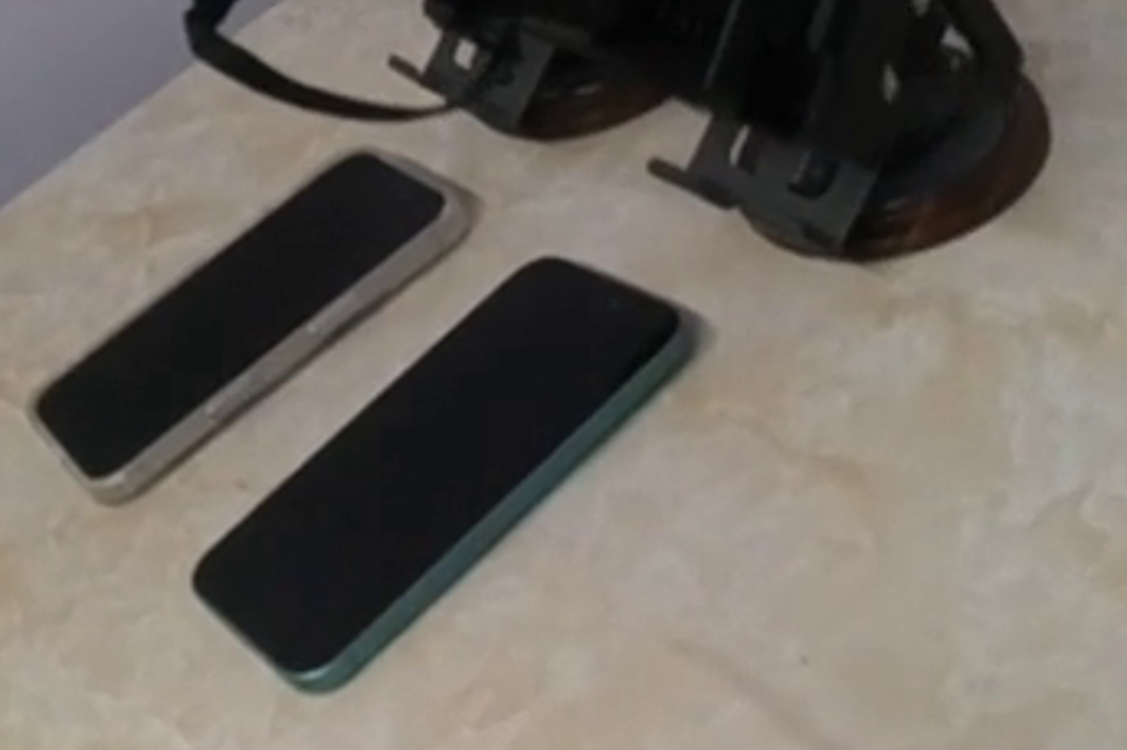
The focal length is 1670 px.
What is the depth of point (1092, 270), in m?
0.42
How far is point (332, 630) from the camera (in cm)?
42.7
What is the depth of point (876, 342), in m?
0.44
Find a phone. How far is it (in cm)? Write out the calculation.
Pixel: (345, 555)
Edges: (249, 644), (632, 286)
Apparent span = √((632 − 249)² + (644 − 286)²) = 524 px
True span ≈ 14.6 cm
Depth = focal length × true span / apparent span = 1670 × 14.6 / 524 = 46.5 cm
